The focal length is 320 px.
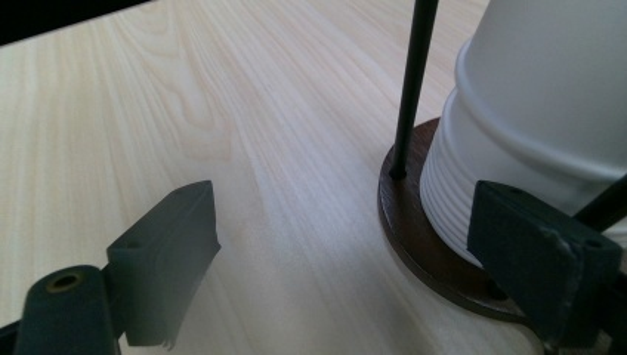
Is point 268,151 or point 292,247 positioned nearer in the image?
point 292,247

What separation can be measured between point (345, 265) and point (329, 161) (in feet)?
0.200

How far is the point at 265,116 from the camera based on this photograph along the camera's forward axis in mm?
208

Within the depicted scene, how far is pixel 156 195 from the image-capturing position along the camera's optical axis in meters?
0.177

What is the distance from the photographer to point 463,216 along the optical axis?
0.107 meters

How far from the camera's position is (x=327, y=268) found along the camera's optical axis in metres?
0.147

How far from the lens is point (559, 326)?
0.206ft

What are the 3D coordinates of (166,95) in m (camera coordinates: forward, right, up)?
(0.227, -0.104, 0.059)

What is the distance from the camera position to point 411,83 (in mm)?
116

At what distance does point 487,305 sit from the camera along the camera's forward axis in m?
0.123

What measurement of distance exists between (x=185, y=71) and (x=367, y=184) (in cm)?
16.6

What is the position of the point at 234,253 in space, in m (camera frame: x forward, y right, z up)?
(0.154, -0.037, -0.036)

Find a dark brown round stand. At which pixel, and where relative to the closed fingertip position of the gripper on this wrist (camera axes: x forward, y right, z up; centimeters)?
(413, 244), offset (2.7, 3.5, -2.1)

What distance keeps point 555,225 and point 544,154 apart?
0.060 feet

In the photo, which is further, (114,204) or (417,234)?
(114,204)

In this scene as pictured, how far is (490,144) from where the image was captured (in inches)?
3.37

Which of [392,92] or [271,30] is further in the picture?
[271,30]
